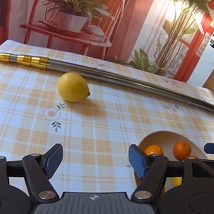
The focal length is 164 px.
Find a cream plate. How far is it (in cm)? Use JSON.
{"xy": [161, 135], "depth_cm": 29.3}
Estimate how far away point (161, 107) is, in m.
0.407
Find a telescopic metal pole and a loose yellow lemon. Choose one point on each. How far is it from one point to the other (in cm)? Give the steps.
Telescopic metal pole: pixel (120, 76), depth ≈ 40.3 cm
Loose yellow lemon: pixel (73, 87), depth ≈ 29.4 cm
Offset across the image ≈ 11.1 cm
Depth offset = 40.3 − 29.4 = 10.9 cm
Straight-line distance = √(offset across the image² + depth offset²) = √(11.1² + 10.9²) = 15.6 cm
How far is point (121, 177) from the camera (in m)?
0.235
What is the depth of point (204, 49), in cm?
71.5
